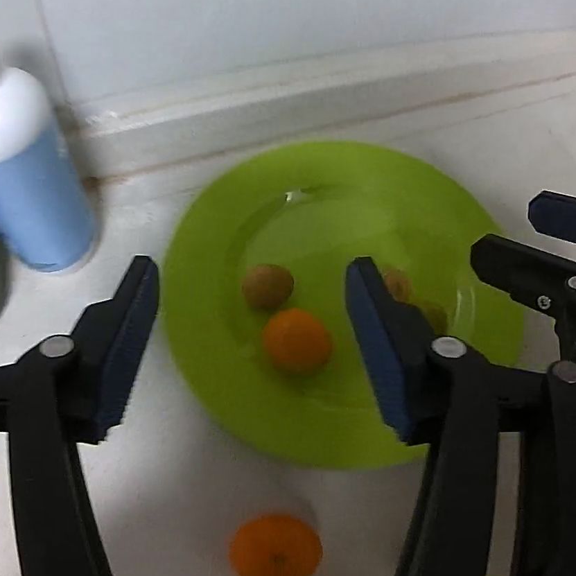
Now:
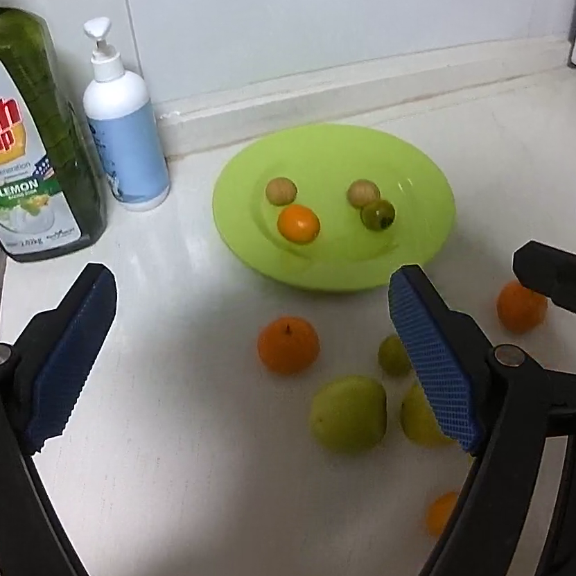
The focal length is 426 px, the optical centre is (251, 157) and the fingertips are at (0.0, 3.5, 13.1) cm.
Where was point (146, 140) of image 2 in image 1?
[48, 190]
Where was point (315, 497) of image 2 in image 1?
out of view
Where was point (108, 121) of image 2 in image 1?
out of view
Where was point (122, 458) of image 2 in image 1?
out of view
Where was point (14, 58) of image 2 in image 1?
out of view
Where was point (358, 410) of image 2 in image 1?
out of view
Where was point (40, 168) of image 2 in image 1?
out of view
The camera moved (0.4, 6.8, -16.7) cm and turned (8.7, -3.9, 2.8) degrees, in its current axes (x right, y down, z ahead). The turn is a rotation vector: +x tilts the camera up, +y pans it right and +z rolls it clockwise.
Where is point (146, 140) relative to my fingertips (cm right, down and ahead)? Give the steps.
Match in image 1: (48, 190)
Lens distortion: significant, but it mostly cancels in the depth
With the camera's turn undone = (48, 190) rotated by (-8.7, 3.9, -2.8) degrees = (81, 264)
Shift in y = 264 - 140 = 124 px
Pixels from centre = 264 - 157 = 107 px
Depth = (focal length * move down - pixels from centre * move ahead) / shift = (426 * 6.8 - 107 * (-16.7)) / 124 = (2896.8 - (-1786.9)) / 124 = 4683.7 / 124 = 37.8 cm
Right of the camera: about -9.6 cm
Down from the camera: about -1.5 cm
Offset = (right, down, depth) - fingertips = (-9.6, -1.5, 37.8) - (0.0, 3.5, 13.1) = (-9.6, -5.0, 24.7) cm
Would closing now pinch that exact spot? no
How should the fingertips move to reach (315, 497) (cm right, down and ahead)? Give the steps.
Match in image 1: out of view, so can't triangulate
Depth by eye: about 19.2 cm
Right of the camera: about 3.8 cm
Down from the camera: about 20.3 cm
Offset = (right, down, depth) - fingertips = (3.8, 20.3, 19.2) - (0.0, 3.5, 13.1) = (3.8, 16.8, 6.1) cm
Would closing now pinch that exact spot? no
